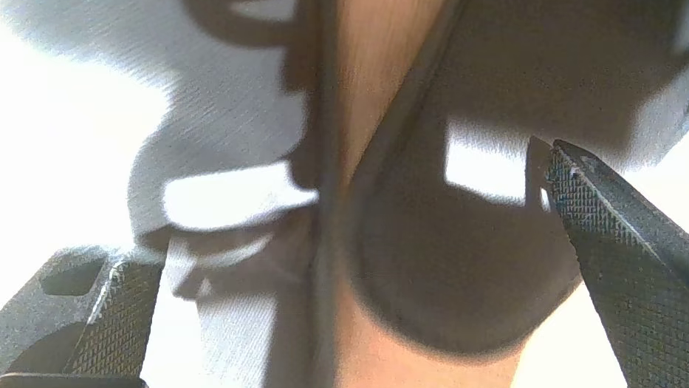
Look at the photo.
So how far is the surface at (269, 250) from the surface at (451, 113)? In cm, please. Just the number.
7.3
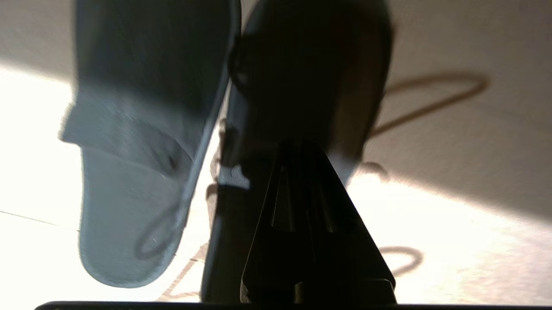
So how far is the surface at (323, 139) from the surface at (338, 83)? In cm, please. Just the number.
4.6
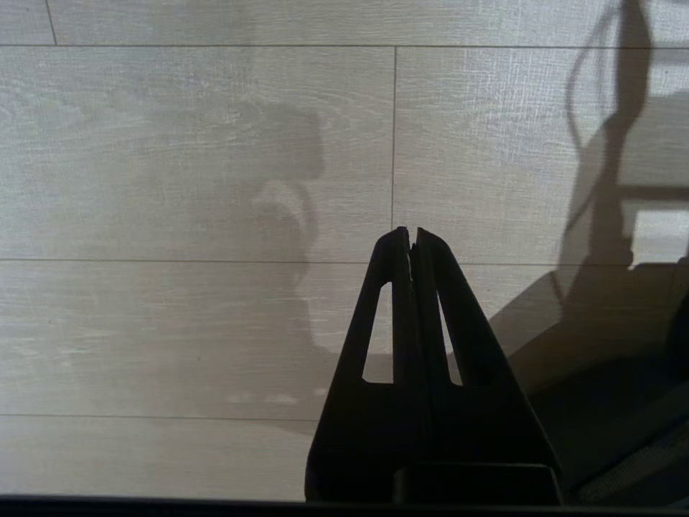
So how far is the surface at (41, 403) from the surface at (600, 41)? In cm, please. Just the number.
69.4
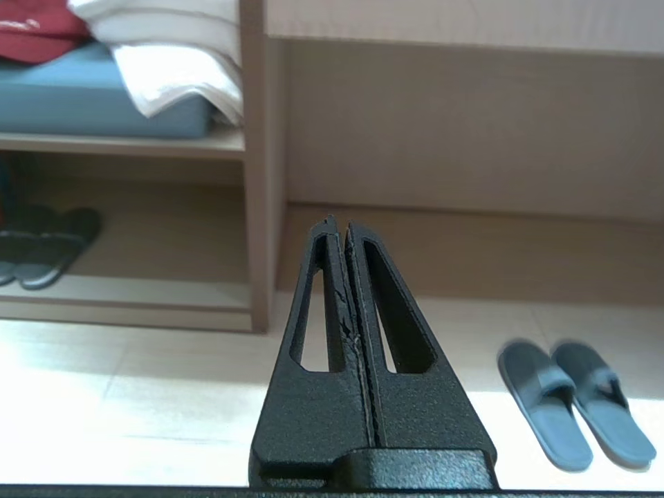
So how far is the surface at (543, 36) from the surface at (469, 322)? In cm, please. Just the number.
62.2
